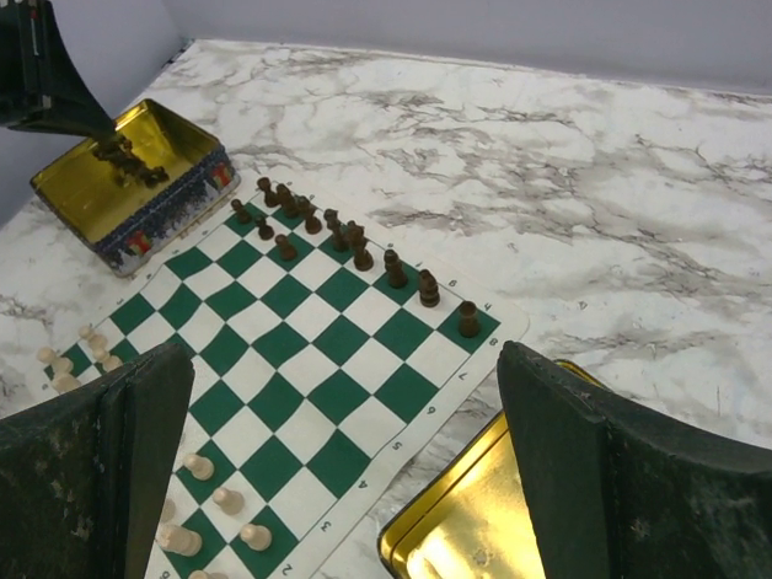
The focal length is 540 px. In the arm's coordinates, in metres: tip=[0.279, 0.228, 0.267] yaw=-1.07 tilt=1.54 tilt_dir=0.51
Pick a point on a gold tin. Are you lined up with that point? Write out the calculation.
Gold tin: pixel (460, 535)
Spot straight below the gripper: (436, 550)
Gap right in the image ≈ 0.016 m
Gap up in the image ≈ 0.008 m
Image right, in the arm's axes = (cos(yaw), sin(yaw)) = (cos(-1.07), sin(-1.07)) = (0.480, -0.877)
Image up, in the arm's axes = (-sin(yaw), cos(yaw)) = (0.877, 0.480)
Move = gap right × image right + gap up × image up = 0.016 × (0.480, -0.877) + 0.008 × (0.877, 0.480) = (0.015, -0.010) m
Target = tip + move = (0.279, 0.228) + (0.015, -0.010) = (0.294, 0.218) m
Distance to move = √(0.015² + (-0.010)²) = 0.018 m
Lined up (within 0.02 m)? 0.018 < 0.02, so yes
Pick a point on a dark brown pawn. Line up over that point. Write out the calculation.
Dark brown pawn: pixel (428, 283)
Spot straight below the gripper: (436, 550)
Gap right in the image ≈ 0.013 m
Gap up in the image ≈ 0.189 m
Image right, in the arm's axes = (cos(yaw), sin(yaw)) = (cos(-1.07), sin(-1.07)) = (0.480, -0.877)
Image up, in the arm's axes = (-sin(yaw), cos(yaw)) = (0.877, 0.480)
Move = gap right × image right + gap up × image up = 0.013 × (0.480, -0.877) + 0.189 × (0.877, 0.480) = (0.172, 0.079) m
Target = tip + move = (0.279, 0.228) + (0.172, 0.079) = (0.451, 0.307) m
Distance to move = √(0.172² + 0.079²) = 0.189 m
Lined up already (within 0.02 m)? 0.189 ≥ 0.02, so no
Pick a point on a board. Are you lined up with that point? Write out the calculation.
Board: pixel (337, 369)
Spot straight below the gripper: (436, 550)
Gap right in the image ≈ -0.068 m
Gap up in the image ≈ 0.139 m
Image right, in the arm's axes = (cos(yaw), sin(yaw)) = (cos(-1.07), sin(-1.07)) = (0.480, -0.877)
Image up, in the arm's axes = (-sin(yaw), cos(yaw)) = (0.877, 0.480)
Move = gap right × image right + gap up × image up = -0.068 × (0.480, -0.877) + 0.139 × (0.877, 0.480) = (0.089, 0.126) m
Target = tip + move = (0.279, 0.228) + (0.089, 0.126) = (0.368, 0.354) m
Distance to move = √(0.089² + 0.126²) = 0.154 m
Lined up (within 0.02 m)? 0.154 ≥ 0.02, so no
